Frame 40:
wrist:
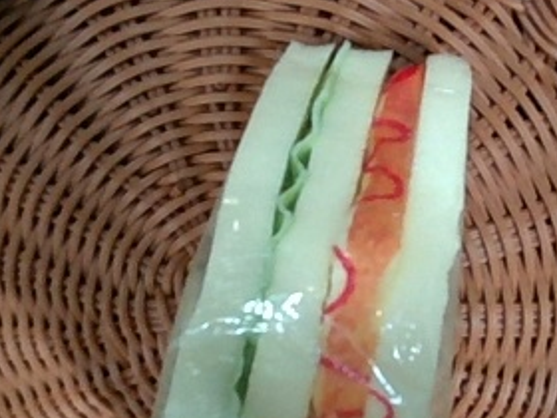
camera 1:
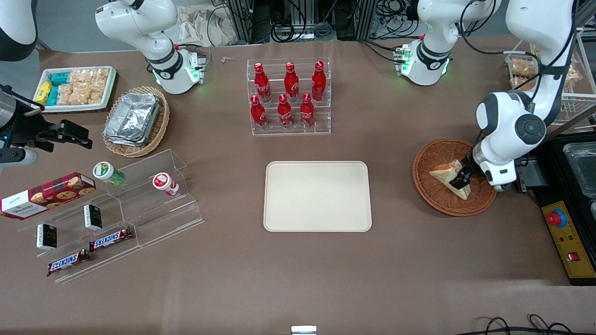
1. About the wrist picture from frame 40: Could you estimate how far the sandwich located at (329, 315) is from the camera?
14.7 centimeters, roughly.
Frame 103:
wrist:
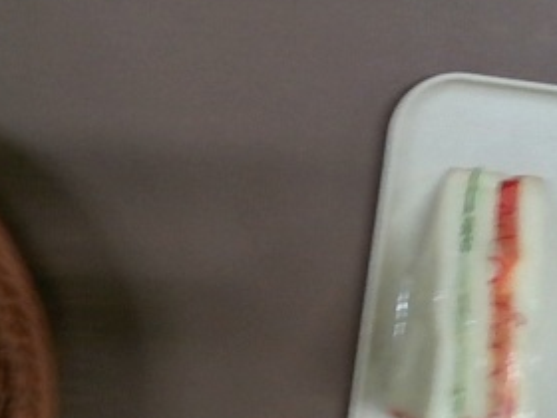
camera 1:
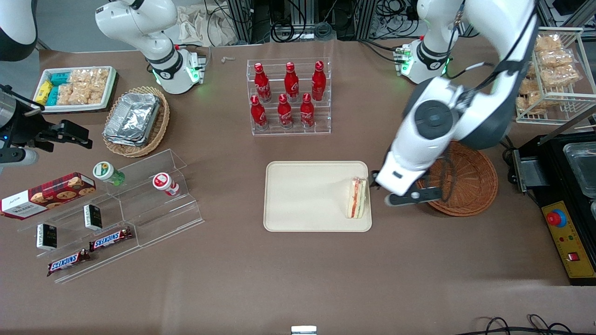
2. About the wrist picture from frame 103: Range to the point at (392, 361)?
42.4 centimeters from the camera.
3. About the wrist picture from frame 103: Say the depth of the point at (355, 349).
42.7 centimeters.
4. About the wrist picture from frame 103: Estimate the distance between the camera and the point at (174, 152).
The camera is 42.0 centimeters from the point at (174, 152).
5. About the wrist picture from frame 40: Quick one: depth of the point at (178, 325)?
It's 15.3 centimeters away.
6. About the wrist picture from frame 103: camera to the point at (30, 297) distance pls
Approximately 39.1 centimeters.
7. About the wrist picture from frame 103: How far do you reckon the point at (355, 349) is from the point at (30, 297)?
About 17.2 centimeters apart.
